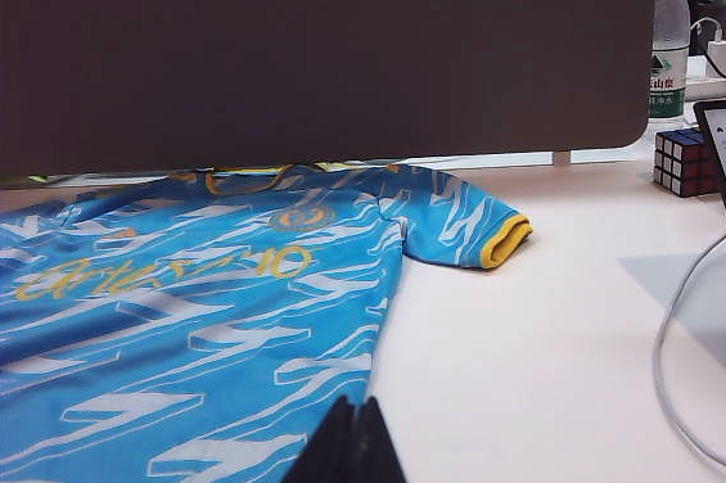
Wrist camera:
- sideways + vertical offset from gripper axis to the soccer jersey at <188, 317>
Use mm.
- 185mm left; 257mm down
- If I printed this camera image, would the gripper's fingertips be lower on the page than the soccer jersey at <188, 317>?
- yes
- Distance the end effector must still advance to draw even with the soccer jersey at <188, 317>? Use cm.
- 29.1cm
